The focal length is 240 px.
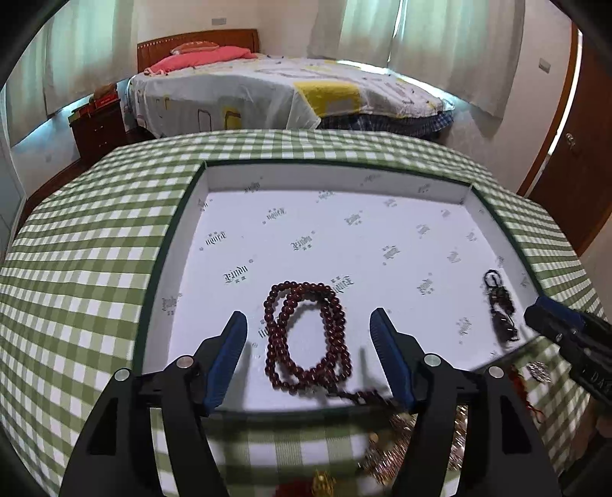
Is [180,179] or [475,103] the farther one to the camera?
[475,103]

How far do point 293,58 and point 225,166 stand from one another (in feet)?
6.290

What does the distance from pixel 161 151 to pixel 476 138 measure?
1.778 meters

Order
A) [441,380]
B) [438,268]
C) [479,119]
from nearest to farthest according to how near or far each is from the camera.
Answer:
[441,380] → [438,268] → [479,119]

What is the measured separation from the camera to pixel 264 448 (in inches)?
3.74

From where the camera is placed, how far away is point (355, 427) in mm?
108

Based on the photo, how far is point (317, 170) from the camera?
0.227 meters

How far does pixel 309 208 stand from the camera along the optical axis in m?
0.221

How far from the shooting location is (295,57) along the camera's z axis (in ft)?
5.263

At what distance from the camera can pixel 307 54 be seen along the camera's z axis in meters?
1.542

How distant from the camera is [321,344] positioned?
0.139 metres

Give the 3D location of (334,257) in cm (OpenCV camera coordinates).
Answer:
(2.0, 0.1, 18.6)

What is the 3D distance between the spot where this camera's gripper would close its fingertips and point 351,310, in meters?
0.039

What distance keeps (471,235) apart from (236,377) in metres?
0.277

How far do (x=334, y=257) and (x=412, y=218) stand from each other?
4.28 inches

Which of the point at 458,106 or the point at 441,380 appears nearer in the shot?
the point at 441,380

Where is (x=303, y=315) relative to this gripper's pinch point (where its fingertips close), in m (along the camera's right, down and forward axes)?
(-0.003, 0.005, 0.020)

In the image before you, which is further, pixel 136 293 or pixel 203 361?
pixel 136 293

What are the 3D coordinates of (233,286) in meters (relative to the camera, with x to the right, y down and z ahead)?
(-0.054, 0.022, 0.159)

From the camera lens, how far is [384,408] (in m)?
0.115

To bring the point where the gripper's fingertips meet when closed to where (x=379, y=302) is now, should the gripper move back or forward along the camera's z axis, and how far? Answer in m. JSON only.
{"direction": "forward", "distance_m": 0.033}

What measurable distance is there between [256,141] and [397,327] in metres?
0.316

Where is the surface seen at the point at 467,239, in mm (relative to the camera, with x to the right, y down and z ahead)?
(181, -19, 224)

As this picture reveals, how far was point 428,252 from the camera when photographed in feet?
0.663

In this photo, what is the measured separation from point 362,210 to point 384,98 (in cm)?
62.7

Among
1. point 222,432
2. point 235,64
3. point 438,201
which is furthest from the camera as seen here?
point 235,64

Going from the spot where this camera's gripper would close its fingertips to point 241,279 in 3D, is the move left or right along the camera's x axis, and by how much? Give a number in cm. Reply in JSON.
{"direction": "left", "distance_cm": 4.9}
